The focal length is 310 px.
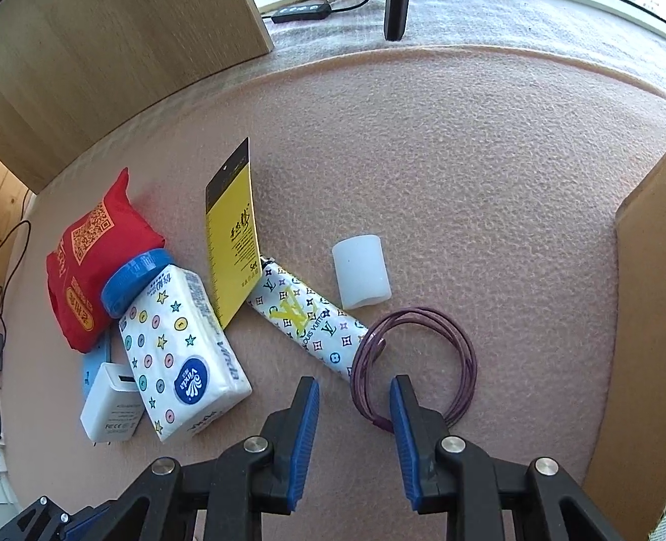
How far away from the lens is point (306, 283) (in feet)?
0.483

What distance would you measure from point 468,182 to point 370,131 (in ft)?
0.208

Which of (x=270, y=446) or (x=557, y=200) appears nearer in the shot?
(x=270, y=446)

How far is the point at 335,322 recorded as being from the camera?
0.126 metres

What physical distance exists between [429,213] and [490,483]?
0.116 metres

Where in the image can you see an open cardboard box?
(665, 309)

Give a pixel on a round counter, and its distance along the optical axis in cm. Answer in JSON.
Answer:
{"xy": [135, 282], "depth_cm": 13.7}

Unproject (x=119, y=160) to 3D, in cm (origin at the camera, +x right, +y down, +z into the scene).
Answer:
(-22.8, -12.4, 26.2)

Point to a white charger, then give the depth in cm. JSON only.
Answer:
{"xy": [111, 403], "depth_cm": 12.7}

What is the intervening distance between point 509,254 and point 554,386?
0.062m

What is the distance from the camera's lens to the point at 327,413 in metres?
0.125

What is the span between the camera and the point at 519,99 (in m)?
0.147

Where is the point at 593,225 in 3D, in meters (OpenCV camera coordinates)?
(0.127, -0.027, 0.113)

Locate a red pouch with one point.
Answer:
(85, 264)

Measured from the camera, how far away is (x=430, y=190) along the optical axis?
144 mm

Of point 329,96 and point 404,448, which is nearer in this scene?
point 404,448

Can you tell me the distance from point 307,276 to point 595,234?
0.146 meters

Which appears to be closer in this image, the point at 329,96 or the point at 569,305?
the point at 569,305

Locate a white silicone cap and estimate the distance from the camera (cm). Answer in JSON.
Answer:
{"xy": [361, 271], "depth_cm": 12.9}

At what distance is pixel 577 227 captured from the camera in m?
0.116

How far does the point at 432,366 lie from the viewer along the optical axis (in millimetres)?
119

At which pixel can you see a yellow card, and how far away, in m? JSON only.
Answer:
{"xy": [234, 249], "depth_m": 0.147}

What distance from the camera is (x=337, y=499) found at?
0.111 metres
